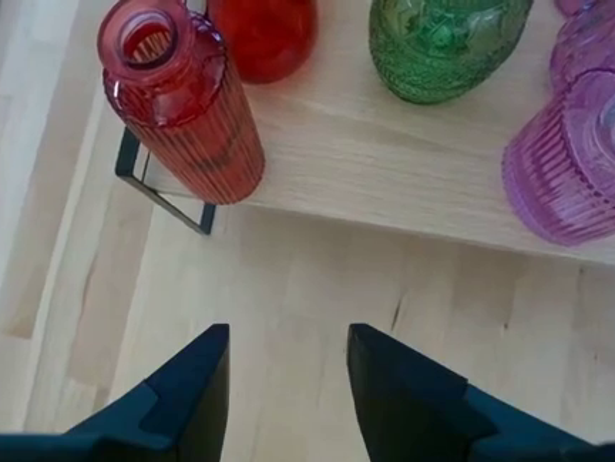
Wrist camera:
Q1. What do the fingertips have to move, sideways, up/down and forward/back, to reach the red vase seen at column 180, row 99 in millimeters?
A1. 33 left, 54 up and 77 forward

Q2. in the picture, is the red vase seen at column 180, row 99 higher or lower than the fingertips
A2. higher

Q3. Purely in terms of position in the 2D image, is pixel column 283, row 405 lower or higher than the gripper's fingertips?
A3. lower

